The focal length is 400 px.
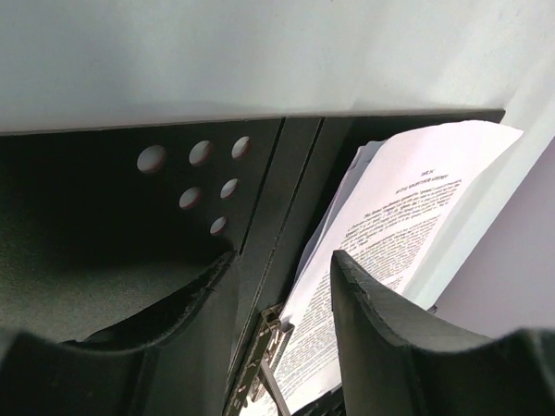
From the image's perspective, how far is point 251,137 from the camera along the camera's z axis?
0.119 metres

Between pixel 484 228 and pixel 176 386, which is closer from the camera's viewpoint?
pixel 176 386

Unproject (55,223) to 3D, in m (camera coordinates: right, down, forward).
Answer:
(-0.050, 0.003, 0.090)

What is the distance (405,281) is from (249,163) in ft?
1.052

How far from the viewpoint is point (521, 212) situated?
65.5 cm

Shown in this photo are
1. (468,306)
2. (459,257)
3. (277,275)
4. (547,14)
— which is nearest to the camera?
(277,275)

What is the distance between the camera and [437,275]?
0.543m

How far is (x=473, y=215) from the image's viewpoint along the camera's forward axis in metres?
0.471

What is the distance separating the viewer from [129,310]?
0.125 m

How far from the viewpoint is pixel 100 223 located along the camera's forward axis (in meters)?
0.099

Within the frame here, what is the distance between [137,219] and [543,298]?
0.736m

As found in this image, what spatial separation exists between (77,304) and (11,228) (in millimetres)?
33

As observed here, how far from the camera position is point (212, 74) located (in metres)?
0.097

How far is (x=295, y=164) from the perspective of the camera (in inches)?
5.67

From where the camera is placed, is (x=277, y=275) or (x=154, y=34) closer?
(x=154, y=34)

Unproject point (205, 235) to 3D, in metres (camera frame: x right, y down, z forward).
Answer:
(-0.023, 0.009, 0.131)

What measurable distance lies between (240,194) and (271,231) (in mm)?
33

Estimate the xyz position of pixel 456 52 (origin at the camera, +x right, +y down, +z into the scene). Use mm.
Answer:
(85, -74, 186)

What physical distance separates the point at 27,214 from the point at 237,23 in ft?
0.208

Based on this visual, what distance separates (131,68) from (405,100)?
13.1 centimetres

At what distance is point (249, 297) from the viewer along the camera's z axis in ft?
0.589

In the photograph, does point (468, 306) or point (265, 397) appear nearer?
point (265, 397)

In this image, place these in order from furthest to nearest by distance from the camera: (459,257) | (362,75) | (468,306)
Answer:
(468,306) > (459,257) > (362,75)
